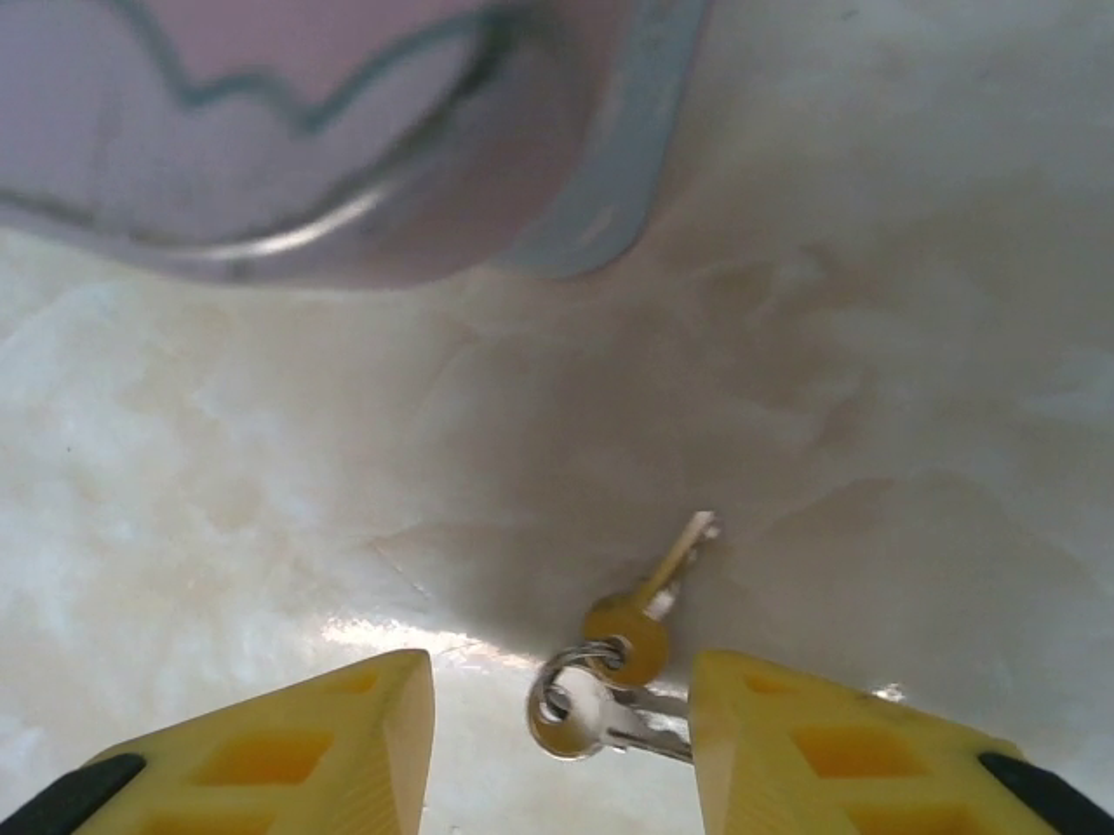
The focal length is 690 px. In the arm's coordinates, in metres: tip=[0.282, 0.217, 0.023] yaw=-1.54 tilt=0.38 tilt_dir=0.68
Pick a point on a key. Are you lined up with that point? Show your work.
Key: pixel (629, 618)
Spot straight below the gripper: (579, 643)
Offset right in the picture ≈ 0.007 m
Offset up in the picture ≈ 0.006 m
Picture right, in the arm's axes = (cos(yaw), sin(yaw)) = (cos(-1.54), sin(-1.54)) = (0.031, -1.000)
Picture up, in the arm's axes = (-sin(yaw), cos(yaw)) = (1.000, 0.031)
Move = offset right × picture right + offset up × picture up = 0.007 × (0.031, -1.000) + 0.006 × (1.000, 0.031) = (0.006, -0.007) m
Goal = tip + move = (0.282, 0.217) + (0.006, -0.007) = (0.288, 0.210) m
Length of the move = √(0.006² + (-0.007)²) = 0.009 m
Lined up (within 0.02 m)? 0.009 < 0.02, so yes
